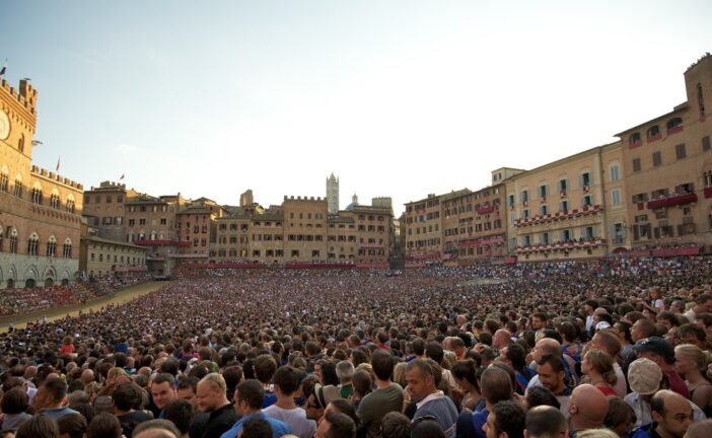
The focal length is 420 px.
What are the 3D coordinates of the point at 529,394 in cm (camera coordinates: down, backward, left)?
(168, -400, -166)

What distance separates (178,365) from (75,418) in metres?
4.02

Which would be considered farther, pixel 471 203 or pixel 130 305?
pixel 471 203

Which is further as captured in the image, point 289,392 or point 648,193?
point 648,193

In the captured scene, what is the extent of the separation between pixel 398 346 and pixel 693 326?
17.3 feet

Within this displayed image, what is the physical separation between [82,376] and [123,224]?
7553cm

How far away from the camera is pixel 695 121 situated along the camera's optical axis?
35.7m

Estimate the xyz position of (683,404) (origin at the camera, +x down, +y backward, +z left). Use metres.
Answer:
(1.53, -3.47, -2.70)

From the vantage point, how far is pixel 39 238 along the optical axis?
48062 millimetres

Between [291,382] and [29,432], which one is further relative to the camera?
[291,382]

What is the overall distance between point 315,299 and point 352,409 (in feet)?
113

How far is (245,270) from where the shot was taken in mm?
70938

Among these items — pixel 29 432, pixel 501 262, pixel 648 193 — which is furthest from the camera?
pixel 501 262

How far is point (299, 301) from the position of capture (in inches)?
1462

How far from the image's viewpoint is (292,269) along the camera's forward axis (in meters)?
72.2

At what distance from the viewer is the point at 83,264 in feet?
190

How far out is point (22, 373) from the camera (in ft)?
29.0

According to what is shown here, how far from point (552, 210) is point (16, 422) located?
53.8 m

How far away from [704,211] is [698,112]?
846 centimetres

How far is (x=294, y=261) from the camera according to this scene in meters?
76.5

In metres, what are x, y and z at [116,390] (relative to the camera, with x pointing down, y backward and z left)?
(1.97, -4.81, 2.75)

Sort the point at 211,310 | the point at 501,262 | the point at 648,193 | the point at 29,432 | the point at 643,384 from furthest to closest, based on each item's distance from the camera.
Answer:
the point at 501,262 > the point at 648,193 > the point at 211,310 > the point at 643,384 > the point at 29,432

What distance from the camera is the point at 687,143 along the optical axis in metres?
36.4
